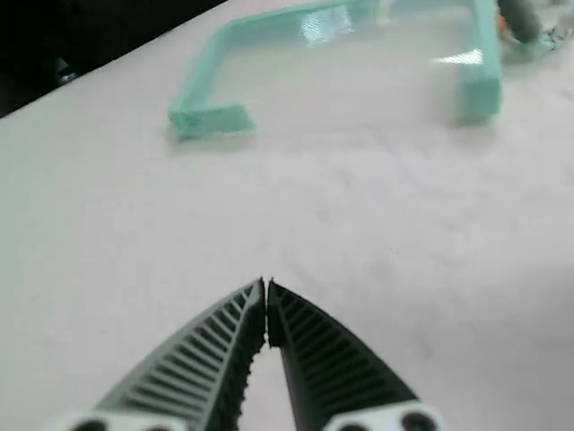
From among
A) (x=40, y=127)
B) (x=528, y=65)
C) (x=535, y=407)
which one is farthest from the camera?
(x=40, y=127)

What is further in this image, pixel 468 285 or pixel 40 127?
pixel 40 127

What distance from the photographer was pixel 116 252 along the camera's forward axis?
26.8 centimetres

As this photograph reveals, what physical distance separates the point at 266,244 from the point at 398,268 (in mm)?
76

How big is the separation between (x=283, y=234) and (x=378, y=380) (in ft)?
0.506

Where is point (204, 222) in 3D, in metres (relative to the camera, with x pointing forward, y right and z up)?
(0.262, -0.054, -0.004)

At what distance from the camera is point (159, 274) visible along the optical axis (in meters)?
0.247

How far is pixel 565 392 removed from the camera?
0.155 metres

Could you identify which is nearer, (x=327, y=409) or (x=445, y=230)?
(x=327, y=409)

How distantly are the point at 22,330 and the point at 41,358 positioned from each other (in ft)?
0.097

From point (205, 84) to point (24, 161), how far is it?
0.178m

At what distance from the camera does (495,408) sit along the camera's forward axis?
0.524ft

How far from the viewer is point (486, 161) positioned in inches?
8.97

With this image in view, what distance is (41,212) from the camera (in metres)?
0.316

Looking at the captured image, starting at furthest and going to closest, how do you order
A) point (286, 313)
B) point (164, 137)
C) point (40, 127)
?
point (40, 127) → point (164, 137) → point (286, 313)

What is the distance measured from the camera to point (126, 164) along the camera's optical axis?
32.0cm

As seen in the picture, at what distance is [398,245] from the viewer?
0.212 metres

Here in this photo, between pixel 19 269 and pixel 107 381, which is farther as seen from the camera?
pixel 19 269

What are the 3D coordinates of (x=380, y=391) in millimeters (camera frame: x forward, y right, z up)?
(84, 19, -36)

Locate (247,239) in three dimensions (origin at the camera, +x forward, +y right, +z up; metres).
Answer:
(0.244, -0.024, -0.014)

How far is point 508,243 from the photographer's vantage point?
0.196 m

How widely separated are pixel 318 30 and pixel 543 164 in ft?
0.727
